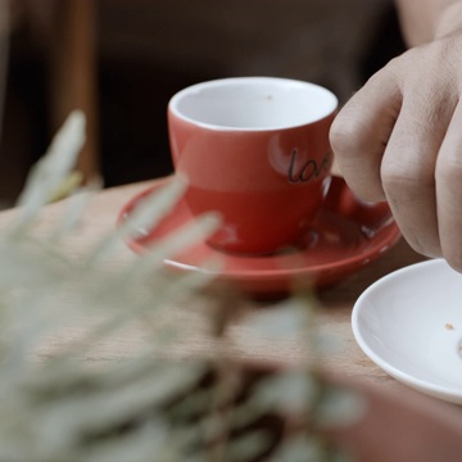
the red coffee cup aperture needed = 8 centimetres.
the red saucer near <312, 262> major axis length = 13 centimetres.
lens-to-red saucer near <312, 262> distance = 74 centimetres.
